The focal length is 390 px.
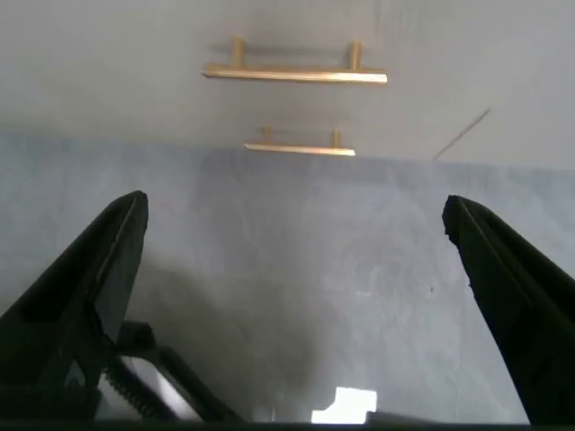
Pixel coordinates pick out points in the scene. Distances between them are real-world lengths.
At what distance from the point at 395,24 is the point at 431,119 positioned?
0.195 m

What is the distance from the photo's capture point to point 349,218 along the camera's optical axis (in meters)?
0.712

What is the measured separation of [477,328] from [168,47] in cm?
62.9

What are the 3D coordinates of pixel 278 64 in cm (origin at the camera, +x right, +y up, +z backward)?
(-0.9, 13.8, -35.6)

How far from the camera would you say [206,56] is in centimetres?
35.2

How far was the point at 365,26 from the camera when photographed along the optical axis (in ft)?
0.964

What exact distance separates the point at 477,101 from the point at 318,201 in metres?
0.357

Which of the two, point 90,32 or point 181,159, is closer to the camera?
point 90,32

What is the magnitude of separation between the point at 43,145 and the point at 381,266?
2.329 ft

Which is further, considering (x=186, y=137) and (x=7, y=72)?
(x=186, y=137)

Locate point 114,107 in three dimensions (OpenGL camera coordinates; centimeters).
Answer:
(-22.2, 13.9, -49.2)

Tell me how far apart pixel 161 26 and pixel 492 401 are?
2.321 ft

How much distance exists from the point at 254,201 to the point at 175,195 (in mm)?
154

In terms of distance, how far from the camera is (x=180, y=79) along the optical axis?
0.399 meters

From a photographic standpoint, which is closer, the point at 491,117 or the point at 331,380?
the point at 491,117

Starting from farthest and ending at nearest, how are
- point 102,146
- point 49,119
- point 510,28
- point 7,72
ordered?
point 102,146
point 49,119
point 7,72
point 510,28

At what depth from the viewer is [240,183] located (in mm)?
734

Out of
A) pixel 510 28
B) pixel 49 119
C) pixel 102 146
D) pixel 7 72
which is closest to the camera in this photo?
pixel 510 28

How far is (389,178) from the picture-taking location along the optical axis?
71.8cm

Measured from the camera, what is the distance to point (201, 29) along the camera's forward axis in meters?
0.307

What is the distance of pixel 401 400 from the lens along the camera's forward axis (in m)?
0.652

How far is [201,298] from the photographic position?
71.3cm

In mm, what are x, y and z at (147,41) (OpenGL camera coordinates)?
(-120, 150, -329)
